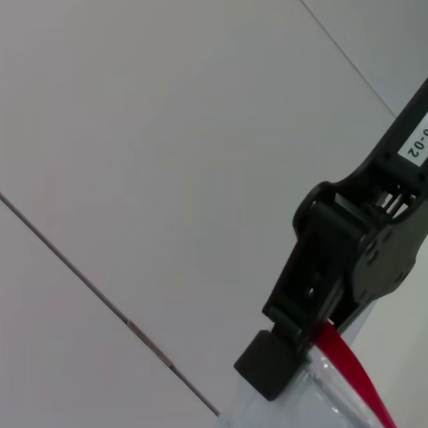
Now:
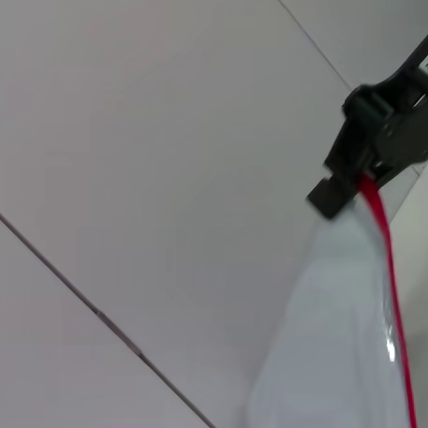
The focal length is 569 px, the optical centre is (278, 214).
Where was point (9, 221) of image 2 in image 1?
[43, 234]
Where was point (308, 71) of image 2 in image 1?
[336, 78]
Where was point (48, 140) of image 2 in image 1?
[80, 153]
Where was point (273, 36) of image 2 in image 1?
[301, 43]
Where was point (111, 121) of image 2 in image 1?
[142, 132]
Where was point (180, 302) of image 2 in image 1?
[211, 315]
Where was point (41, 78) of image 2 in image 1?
[73, 90]
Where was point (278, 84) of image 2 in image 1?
[306, 92]
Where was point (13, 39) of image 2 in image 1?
[45, 52]
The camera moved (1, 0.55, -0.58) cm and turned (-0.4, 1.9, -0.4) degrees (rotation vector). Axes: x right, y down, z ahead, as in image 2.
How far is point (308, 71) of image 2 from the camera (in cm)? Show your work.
Match in image 1: (336, 78)
Lens distortion: small
Without the rotation = (336, 78) rotated by (0.4, -1.9, 0.4) degrees = (318, 75)
Shift in x = 318 − 308 = 10 px
Pixels from centre = 318 − 278 = 40 px
Depth = (focal length × move right − pixels from centre × move ahead) ÷ shift = (569 × 1 − 40 × (-0.58)) ÷ 10 = (569 − (-23.2)) ÷ 10 = 592.2 ÷ 10 = 59.2 cm
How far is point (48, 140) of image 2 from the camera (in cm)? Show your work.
Match in image 1: (80, 153)
Lens distortion: small
Without the rotation = (80, 153) rotated by (0.4, -1.9, 0.4) degrees = (59, 147)
Shift in x = 59 − 48 = 11 px
Pixels from centre = 59 − 278 = -219 px
Depth = (focal length × move right − pixels from centre × move ahead) ÷ shift = (569 × 1 − (-219) × (-0.58)) ÷ 11 = (569 − 127.02) ÷ 11 = 441.98 ÷ 11 = 40.2 cm
